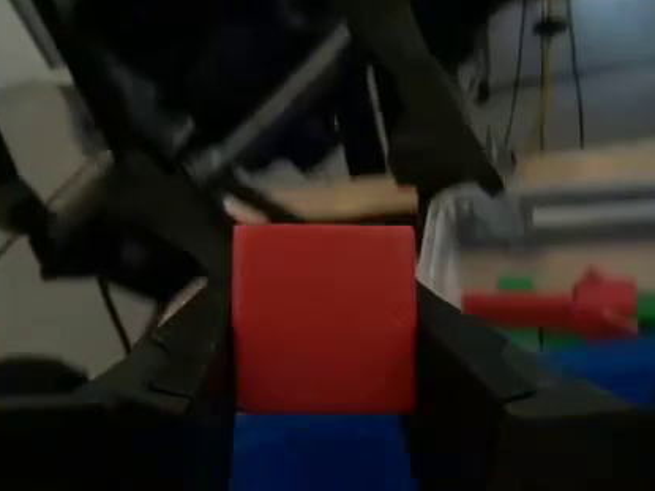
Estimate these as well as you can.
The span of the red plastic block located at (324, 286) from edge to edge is 3 centimetres.
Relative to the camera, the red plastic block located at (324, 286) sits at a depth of 8 centimetres.
